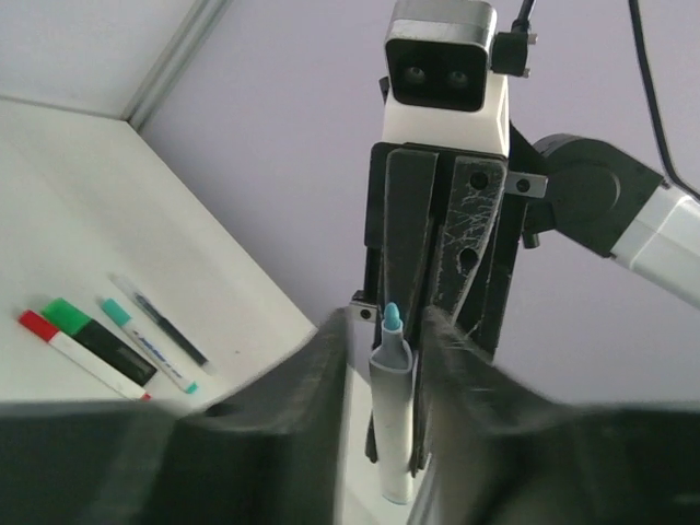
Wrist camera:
The spot at pixel (679, 94) is how far from the camera, in centimeters? Digits only. 56.1
For this image, determine the depth of the spot at pixel (458, 69). (in centimeters) Digits only. 18.3
So how far away from us is the spot at pixel (256, 25) in this picture, in centimeters? Digits only. 73.2
What is the distance between the camera and the spot at pixel (428, 224), in centimeters? Digits only. 19.4
Order the spot at pixel (436, 151) and the spot at pixel (506, 403) by distance to the camera: which is closest? spot at pixel (506, 403)
How much distance separates the camera from the spot at pixel (557, 307), in centimeters? Digits only. 64.3
Quick check: how far is the spot at pixel (436, 151) from the spot at pixel (679, 94), in centimeters? Digits only. 55.4
How far is the spot at pixel (557, 307) away from the spot at pixel (458, 69), in centimeters? Digits only. 54.3
